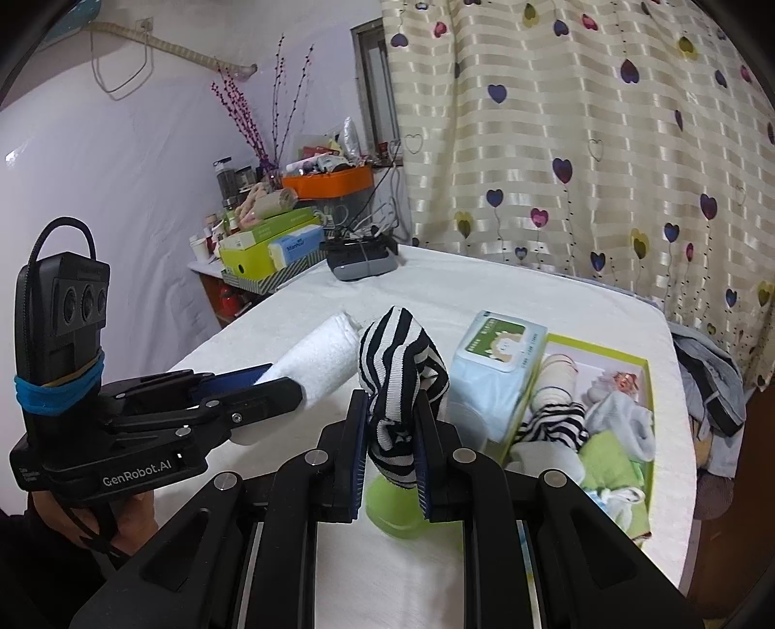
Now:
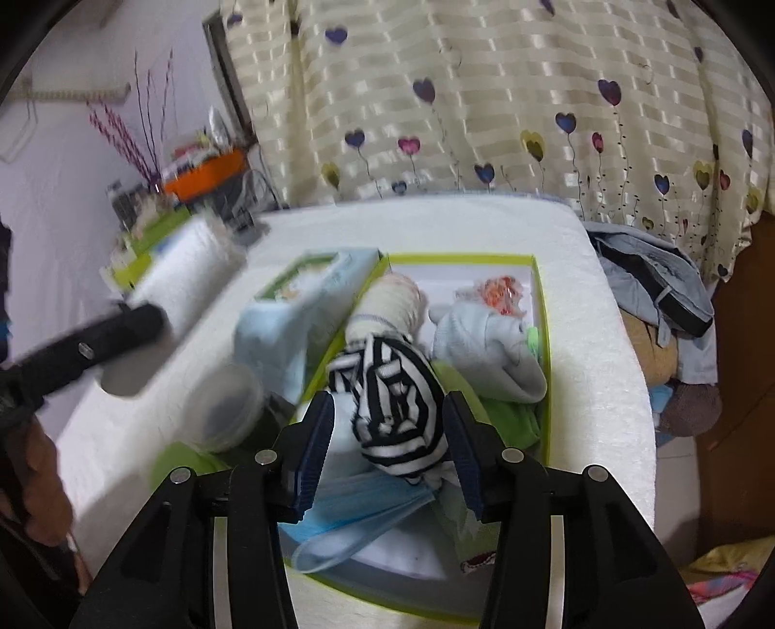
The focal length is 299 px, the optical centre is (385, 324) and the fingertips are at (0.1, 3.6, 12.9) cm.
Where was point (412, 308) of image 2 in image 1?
[574, 384]
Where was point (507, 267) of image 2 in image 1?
[628, 365]
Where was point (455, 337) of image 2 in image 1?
[614, 415]
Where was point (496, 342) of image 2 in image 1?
[637, 422]
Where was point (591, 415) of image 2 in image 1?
[665, 477]
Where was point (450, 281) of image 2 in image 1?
[587, 365]
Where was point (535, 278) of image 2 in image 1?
[646, 377]
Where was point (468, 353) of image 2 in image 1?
[621, 426]
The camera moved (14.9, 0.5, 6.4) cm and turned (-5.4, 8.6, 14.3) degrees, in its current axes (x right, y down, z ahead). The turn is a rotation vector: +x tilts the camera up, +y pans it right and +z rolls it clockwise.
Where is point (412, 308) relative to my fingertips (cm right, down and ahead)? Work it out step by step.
Same point in image 1: (574, 384)
Lens distortion: too large to triangulate
Depth ≈ 23.7 cm
Right of the camera = (x − centre x) × depth ÷ focal length = (412 − 385) × 23.7 ÷ 299 = 2.1 cm
Down from the camera = (y − centre y) × depth ÷ focal length = (308 − 324) × 23.7 ÷ 299 = -1.3 cm
Offset = (right, down, depth) − fingertips = (2.1, -1.3, 23.7) − (0.1, 3.6, 12.9) = (2.0, -4.9, 10.8) cm
Would the fingertips close on that exact spot? no
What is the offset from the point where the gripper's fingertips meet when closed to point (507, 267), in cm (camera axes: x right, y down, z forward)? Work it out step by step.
Same point in image 1: (628, 365)
Lens distortion: too large to triangulate
Depth ≈ 26.7 cm
Right of the camera ≈ 11.8 cm
Down from the camera ≈ -5.5 cm
Offset = (right, down, depth) − fingertips = (11.8, -5.5, 26.7) − (0.1, 3.6, 12.9) = (11.7, -9.1, 13.8) cm
Would the fingertips close on that exact spot? no
